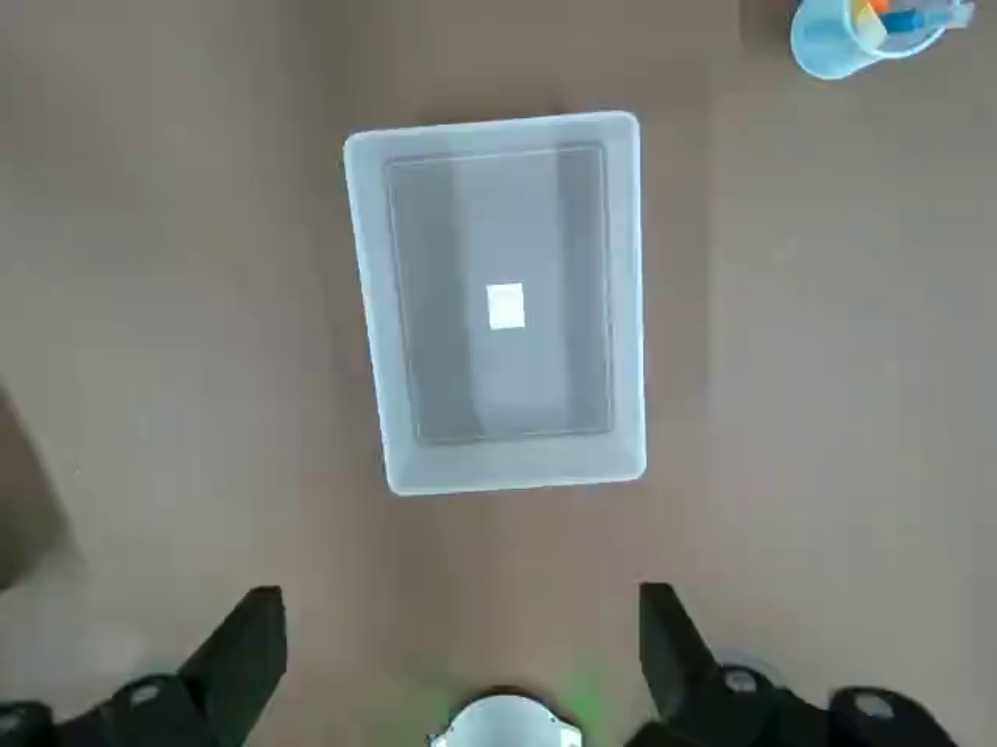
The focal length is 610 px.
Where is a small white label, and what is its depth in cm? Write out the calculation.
Pixel: (507, 308)
Edges: (504, 283), (507, 329)
Apparent span = √((507 − 504)² + (329 − 283)²) = 46 px
Actual span ≈ 4.6 cm
Depth = focal length × actual span ÷ apparent span = 610 × 4.6 ÷ 46 = 61.0 cm
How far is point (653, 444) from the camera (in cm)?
64.4
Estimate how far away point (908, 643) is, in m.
0.70
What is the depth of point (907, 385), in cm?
62.4
